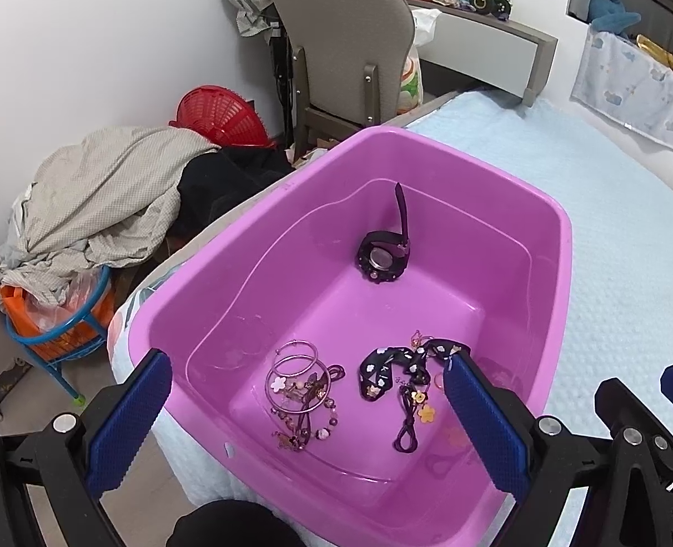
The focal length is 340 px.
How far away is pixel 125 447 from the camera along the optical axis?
68 mm

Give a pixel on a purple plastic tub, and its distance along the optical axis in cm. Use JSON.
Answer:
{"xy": [553, 241], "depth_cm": 28.8}

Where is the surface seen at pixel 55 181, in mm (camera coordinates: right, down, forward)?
(-755, -241, 664)

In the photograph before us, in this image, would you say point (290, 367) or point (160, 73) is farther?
point (160, 73)

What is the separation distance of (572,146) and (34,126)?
162.6cm

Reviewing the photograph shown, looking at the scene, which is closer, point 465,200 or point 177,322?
point 177,322

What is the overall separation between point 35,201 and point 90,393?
57.7 cm

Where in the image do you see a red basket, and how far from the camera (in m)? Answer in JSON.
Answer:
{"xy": [220, 119], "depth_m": 0.928}

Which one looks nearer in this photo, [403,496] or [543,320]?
[543,320]

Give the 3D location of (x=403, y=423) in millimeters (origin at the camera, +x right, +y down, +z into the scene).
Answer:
(75, 162, 338)

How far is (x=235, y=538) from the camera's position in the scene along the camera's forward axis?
22.2cm

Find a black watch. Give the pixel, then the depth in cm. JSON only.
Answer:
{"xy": [383, 261], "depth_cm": 44.7}

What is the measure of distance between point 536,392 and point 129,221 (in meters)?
0.893

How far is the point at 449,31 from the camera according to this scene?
2.616 ft

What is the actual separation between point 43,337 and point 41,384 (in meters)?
0.446

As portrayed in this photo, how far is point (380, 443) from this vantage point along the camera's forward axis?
325 millimetres

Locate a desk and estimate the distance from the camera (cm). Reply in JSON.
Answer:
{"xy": [486, 36], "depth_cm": 73.4}

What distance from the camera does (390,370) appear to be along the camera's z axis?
0.374 metres

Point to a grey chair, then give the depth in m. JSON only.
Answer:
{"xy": [342, 36], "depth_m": 0.719}

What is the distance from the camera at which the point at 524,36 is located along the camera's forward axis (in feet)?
2.185

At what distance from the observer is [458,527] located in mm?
135

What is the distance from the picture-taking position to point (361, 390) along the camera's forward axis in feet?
1.153
